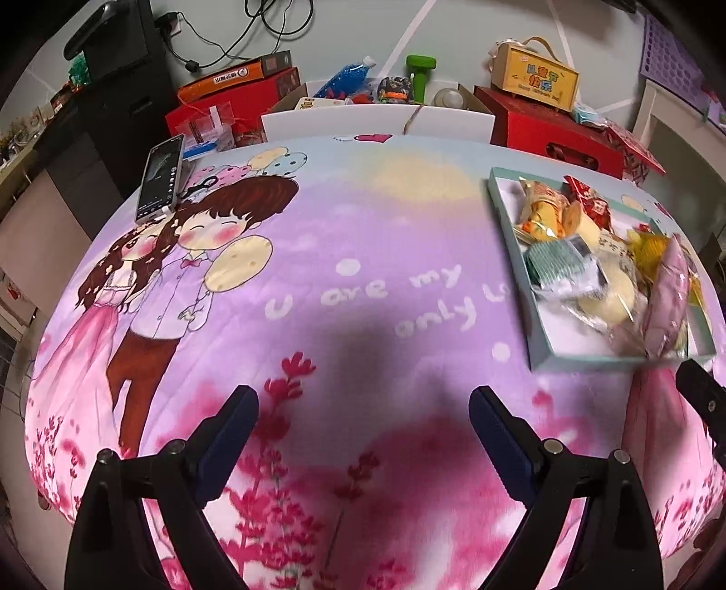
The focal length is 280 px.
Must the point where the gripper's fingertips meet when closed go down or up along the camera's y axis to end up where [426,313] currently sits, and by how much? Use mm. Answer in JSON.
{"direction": "up", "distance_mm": 34}

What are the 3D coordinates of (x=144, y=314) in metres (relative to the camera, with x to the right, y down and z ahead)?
(-0.209, 0.002, 0.209)

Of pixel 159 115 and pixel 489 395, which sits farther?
pixel 159 115

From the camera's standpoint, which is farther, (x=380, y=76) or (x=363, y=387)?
(x=380, y=76)

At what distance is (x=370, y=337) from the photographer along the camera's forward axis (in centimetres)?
18.6

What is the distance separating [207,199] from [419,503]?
0.381m

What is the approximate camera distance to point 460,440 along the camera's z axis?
145 millimetres

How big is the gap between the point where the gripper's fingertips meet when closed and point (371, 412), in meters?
0.038

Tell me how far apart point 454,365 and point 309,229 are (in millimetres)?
172

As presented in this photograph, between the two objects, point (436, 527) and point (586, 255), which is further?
point (586, 255)

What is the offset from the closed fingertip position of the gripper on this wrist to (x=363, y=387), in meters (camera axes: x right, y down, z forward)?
(0.001, 0.011, 0.037)

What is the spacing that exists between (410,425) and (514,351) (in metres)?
0.089

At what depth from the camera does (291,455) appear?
145 mm

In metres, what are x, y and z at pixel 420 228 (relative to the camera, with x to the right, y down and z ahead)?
(0.054, -0.076, 0.241)

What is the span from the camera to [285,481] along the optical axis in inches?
5.38

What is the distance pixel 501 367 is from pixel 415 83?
684mm

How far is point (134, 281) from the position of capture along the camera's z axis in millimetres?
232

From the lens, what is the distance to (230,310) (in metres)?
0.203

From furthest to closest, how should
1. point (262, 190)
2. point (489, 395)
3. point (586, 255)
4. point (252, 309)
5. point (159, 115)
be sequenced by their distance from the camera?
point (159, 115), point (262, 190), point (252, 309), point (586, 255), point (489, 395)

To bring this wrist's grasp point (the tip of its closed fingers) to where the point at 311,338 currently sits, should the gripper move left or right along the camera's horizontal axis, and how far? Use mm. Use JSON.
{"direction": "left", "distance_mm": 34}

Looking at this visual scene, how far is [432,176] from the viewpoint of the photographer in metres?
0.291

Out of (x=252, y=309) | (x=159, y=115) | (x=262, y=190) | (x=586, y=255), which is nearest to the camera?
(x=586, y=255)

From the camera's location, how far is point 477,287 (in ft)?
0.665

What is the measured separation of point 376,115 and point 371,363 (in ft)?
1.336

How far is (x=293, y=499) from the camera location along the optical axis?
0.428 ft

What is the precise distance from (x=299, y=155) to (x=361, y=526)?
0.405 meters

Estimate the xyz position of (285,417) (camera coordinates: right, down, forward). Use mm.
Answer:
(-47, 64, 159)
